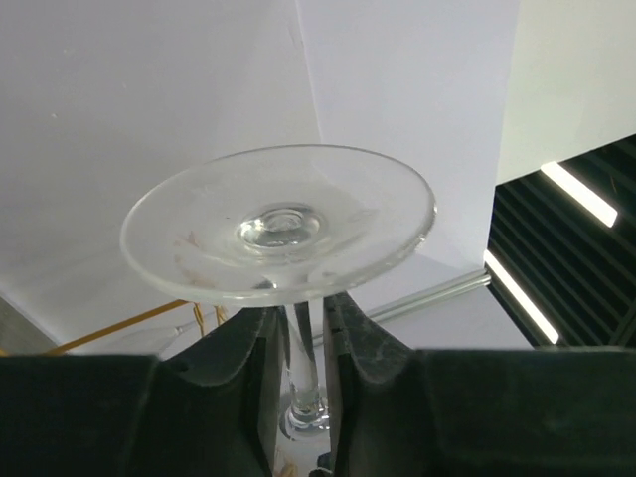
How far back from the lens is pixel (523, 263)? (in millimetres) around 3045 mm
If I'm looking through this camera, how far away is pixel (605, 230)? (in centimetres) around 232.6 cm
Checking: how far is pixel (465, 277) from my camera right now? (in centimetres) around 112.2 cm
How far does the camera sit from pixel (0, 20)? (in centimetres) around 47.2 cm
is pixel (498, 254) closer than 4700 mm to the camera yes
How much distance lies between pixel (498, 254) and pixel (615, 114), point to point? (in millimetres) around 2408 mm
